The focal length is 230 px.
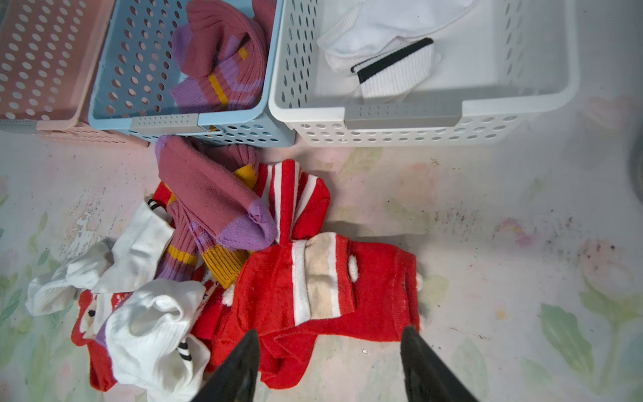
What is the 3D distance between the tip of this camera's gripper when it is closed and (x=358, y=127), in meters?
0.141

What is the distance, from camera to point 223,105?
29.7 cm

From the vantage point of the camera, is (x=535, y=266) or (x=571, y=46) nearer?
(x=571, y=46)

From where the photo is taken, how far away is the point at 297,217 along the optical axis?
0.788 feet

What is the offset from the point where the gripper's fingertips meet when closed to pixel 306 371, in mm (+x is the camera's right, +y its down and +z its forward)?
(-19, 104, 135)

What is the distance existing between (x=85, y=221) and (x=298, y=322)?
36.7cm

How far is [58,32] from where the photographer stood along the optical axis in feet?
1.172

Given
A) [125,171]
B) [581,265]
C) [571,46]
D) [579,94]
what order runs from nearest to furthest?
[571,46], [581,265], [579,94], [125,171]

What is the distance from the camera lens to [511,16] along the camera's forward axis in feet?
0.701

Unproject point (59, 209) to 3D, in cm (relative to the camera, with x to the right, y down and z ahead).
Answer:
(-41.7, 0.1, 35.5)

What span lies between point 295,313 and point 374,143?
6.93 inches

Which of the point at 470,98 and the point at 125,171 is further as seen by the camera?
the point at 125,171

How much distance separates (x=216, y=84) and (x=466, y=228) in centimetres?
34.0

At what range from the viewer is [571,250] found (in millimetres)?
195

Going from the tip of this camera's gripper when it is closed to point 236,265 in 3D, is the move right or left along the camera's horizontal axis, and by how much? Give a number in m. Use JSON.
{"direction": "left", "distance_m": 0.091}

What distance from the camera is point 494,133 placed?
7.59 inches

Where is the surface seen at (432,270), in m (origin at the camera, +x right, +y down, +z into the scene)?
(0.104, 0.055, 0.218)

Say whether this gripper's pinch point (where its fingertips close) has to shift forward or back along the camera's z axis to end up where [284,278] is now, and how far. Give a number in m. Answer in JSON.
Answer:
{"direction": "forward", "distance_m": 0.127}

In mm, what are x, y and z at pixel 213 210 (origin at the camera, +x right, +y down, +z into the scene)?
(-112, 2, 228)

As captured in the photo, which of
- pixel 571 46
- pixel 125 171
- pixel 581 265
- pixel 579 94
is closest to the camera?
pixel 571 46

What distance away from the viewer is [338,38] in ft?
0.857

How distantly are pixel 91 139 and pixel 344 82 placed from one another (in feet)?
1.193

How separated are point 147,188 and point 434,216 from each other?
37.3 cm

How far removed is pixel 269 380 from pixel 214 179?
7.83 inches

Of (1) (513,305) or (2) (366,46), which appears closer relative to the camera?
(1) (513,305)

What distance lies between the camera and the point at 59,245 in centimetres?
34.2

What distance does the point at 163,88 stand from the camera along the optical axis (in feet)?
1.025
